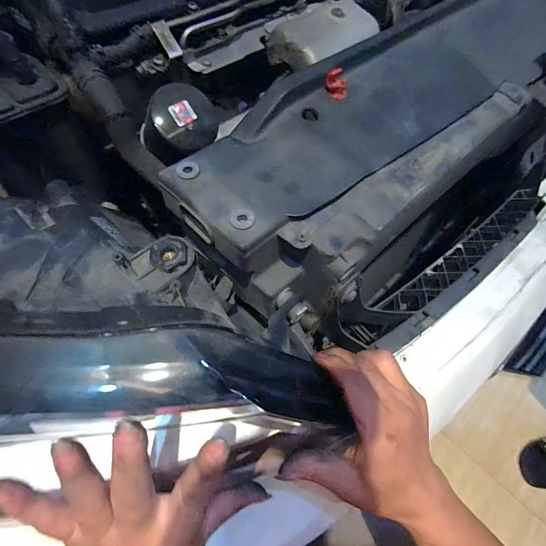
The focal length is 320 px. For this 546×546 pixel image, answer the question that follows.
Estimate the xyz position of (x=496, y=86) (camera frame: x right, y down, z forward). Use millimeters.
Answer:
(233, -194, 337)

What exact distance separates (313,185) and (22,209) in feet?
0.733

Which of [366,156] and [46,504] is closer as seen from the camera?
[46,504]

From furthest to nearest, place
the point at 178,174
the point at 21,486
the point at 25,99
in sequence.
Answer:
1. the point at 25,99
2. the point at 178,174
3. the point at 21,486

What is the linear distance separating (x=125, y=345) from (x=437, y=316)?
29.1 cm

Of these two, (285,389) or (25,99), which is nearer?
(285,389)

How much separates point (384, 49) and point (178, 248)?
277mm

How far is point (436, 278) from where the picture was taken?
347 millimetres

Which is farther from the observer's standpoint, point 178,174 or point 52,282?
point 178,174

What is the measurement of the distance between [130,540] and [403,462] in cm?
18.3

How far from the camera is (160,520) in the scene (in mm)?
197

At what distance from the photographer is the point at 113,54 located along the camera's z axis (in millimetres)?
329

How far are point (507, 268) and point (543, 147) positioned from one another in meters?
0.203

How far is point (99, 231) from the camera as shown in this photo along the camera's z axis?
241 millimetres

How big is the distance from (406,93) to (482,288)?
0.220 metres

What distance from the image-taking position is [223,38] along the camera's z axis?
0.418 meters

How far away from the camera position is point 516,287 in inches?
14.30

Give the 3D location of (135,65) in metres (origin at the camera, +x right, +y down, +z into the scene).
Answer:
(-0.148, -0.223, 0.349)

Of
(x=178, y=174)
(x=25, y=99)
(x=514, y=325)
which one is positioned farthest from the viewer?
(x=514, y=325)

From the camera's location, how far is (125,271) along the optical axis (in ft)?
0.718

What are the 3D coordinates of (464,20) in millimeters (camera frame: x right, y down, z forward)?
(211, -278, 357)

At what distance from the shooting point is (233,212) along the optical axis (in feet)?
0.766

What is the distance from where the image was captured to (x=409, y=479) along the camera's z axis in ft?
0.765
